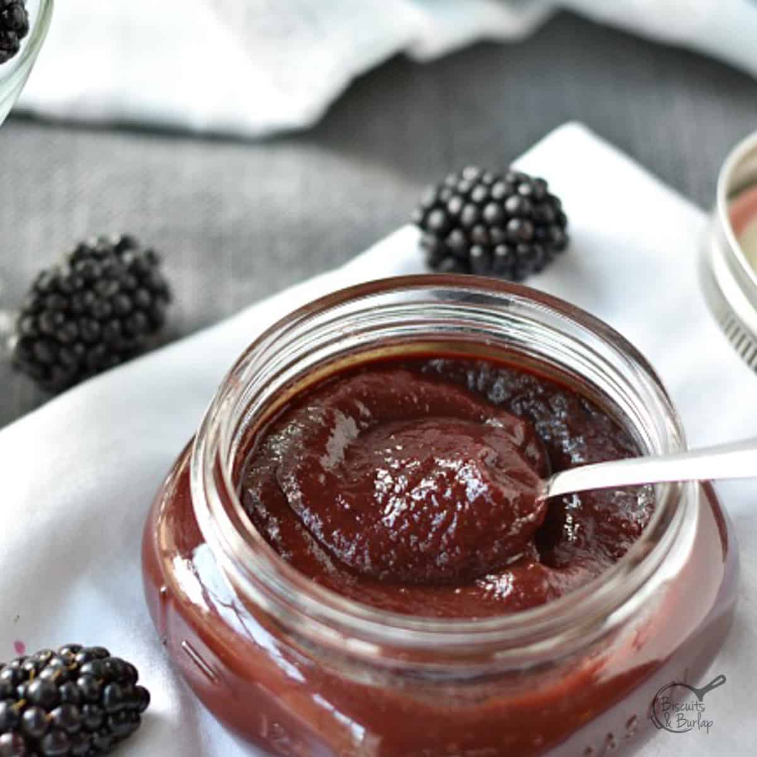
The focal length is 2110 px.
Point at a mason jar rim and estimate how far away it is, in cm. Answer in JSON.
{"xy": [398, 626], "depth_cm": 26.7}
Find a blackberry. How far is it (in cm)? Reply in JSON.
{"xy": [91, 311], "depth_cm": 36.6}
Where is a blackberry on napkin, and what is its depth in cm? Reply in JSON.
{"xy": [491, 223], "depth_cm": 36.8}
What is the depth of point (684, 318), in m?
0.363
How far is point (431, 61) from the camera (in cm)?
46.4
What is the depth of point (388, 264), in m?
0.374
